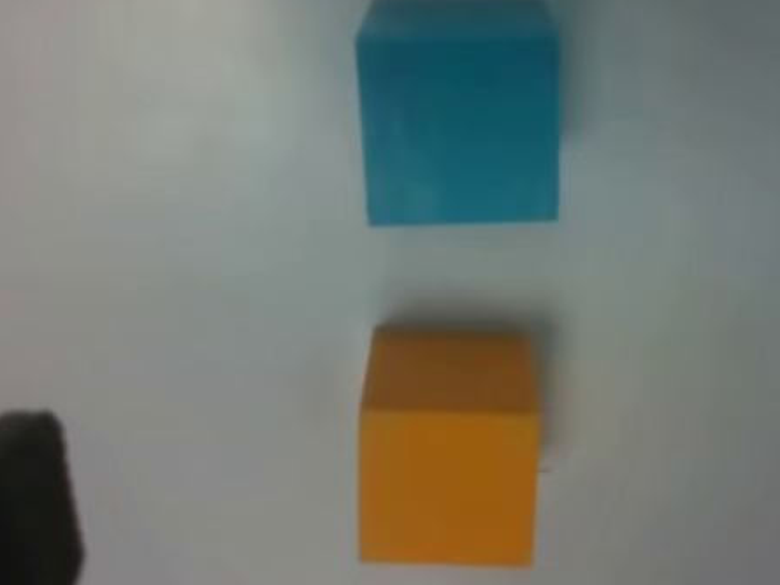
Is the orange cube at (452,404) less than 8 cm away from the gripper tips or not?
Options: Yes | No
No
Need the vertical delta between the gripper's pointing axis and the matte blue cube at (459,76) in gripper coordinates. No need to be exact.
1 cm up
Ignoring left-right and up-down, how far ahead of the fingers along the gripper's pointing direction is the matte blue cube at (459,76)?
Options: 41 cm | 11 cm | 5 cm | 21 cm
11 cm
